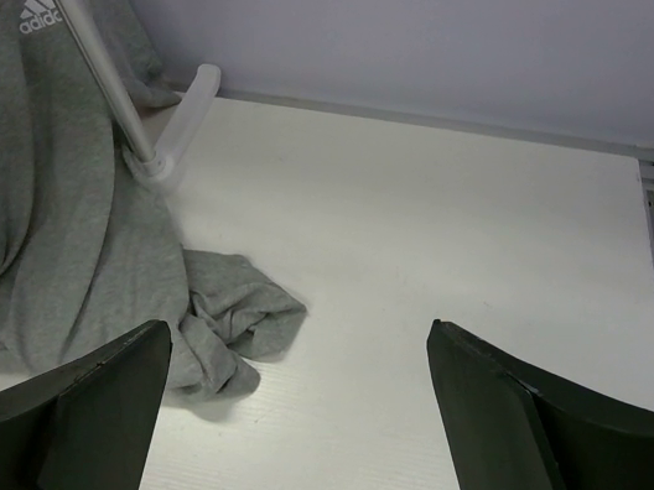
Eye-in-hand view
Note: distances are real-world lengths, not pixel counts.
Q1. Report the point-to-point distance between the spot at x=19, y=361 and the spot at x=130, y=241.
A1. About 16.5 cm

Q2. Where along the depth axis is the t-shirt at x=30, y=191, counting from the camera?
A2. About 51.0 cm

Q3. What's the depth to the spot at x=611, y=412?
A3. About 7.8 cm

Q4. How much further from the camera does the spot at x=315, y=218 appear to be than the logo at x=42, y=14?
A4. About 13.1 cm

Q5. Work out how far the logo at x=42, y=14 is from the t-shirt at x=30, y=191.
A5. About 18.0 cm

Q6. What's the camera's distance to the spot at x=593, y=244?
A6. About 56.7 cm

